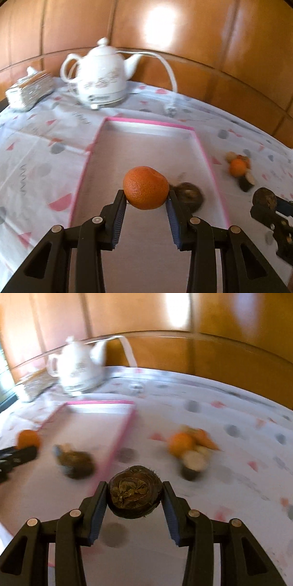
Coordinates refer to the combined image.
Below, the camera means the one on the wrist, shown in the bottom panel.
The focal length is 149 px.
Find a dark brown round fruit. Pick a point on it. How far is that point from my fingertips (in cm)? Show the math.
Where the fingertips would meet: at (135, 486), depth: about 12.9 cm
Dark brown round fruit: at (135, 495), depth: about 9.6 cm
Forward = object depth - fingertip depth = 9.6 - 12.9 = -3.3 cm
Right of the fingertips: about 0.0 cm
Down from the fingertips: about -0.3 cm
Total distance = sqrt(forward^2 + right^2 + down^2) = sqrt((-3.3)^2 + 0.0^2 + (-0.3)^2) = 3.3 cm
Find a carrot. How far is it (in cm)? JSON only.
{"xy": [207, 439], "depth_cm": 20.2}
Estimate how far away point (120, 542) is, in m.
0.138
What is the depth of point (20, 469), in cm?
22.5
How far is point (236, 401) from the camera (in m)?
0.310
